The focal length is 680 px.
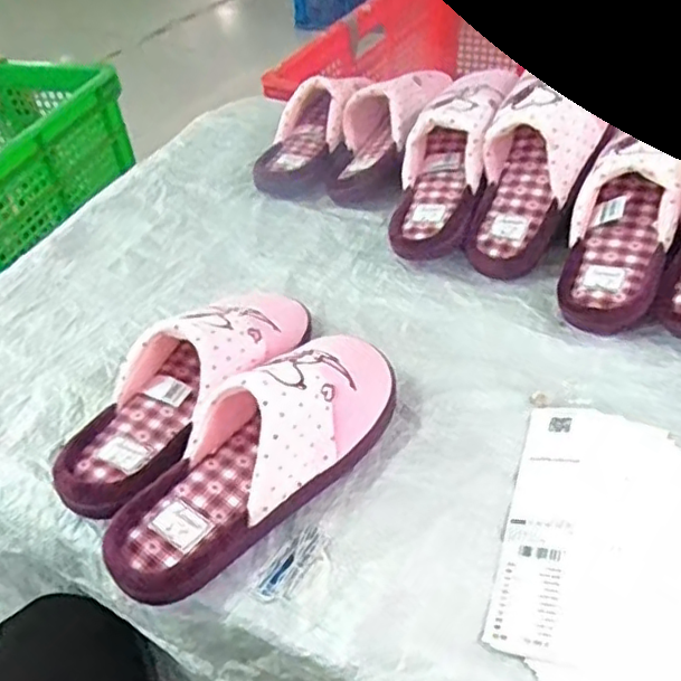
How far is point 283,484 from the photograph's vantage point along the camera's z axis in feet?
1.45

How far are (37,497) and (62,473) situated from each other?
0.05 m

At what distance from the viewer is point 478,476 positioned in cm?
47.4

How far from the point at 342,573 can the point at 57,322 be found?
0.37 m

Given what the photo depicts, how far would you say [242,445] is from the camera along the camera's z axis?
479mm

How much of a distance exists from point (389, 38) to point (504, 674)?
1165mm

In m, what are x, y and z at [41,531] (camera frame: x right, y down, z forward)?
(-0.211, 0.135, 0.479)

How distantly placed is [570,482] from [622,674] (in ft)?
0.41

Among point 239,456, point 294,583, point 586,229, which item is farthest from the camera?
point 586,229

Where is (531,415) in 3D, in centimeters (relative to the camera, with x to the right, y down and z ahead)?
(14.3, 5.6, 50.8)

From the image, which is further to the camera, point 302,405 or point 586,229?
point 586,229

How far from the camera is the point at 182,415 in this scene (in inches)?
19.79

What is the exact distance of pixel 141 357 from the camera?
51.1cm

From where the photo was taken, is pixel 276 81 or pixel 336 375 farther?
pixel 276 81

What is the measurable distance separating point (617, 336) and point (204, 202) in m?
0.46

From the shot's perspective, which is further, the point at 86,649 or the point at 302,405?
the point at 86,649

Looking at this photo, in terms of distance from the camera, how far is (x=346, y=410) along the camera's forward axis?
471mm

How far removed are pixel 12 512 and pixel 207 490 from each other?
15.5 centimetres

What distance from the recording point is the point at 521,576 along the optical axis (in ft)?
1.36

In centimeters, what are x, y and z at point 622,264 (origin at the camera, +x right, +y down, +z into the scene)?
(23.8, -6.4, 57.3)

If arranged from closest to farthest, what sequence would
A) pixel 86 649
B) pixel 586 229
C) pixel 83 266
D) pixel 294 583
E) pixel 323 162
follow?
pixel 294 583 < pixel 86 649 < pixel 586 229 < pixel 83 266 < pixel 323 162

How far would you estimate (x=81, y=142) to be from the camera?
102.1cm

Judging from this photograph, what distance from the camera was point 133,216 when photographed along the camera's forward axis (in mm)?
755
